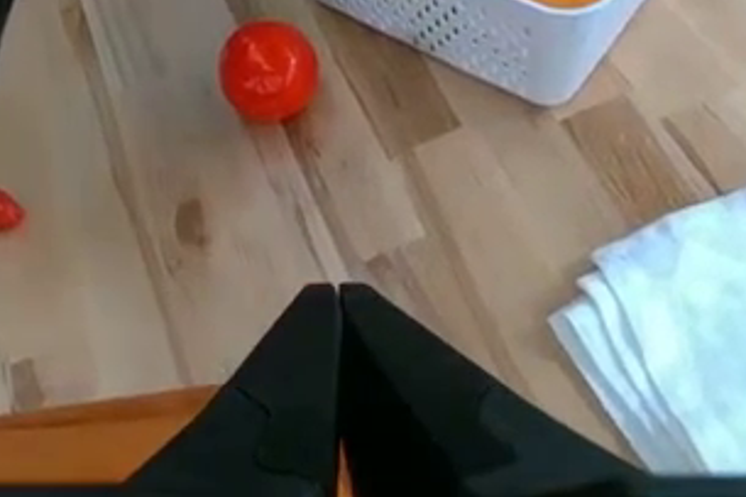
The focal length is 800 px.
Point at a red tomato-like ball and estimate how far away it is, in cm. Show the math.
Pixel: (267, 69)
Edges: (267, 20), (267, 121)
Apparent size = 121 − 20 = 101 px
Physical size ≈ 5.4 cm
Depth = focal length × physical size / apparent size = 800 × 5.4 / 101 = 42.8 cm
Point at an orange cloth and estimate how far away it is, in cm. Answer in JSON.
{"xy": [84, 444], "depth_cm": 36.5}
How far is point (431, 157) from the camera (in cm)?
41.7
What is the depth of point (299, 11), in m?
0.487
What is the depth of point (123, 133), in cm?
46.6
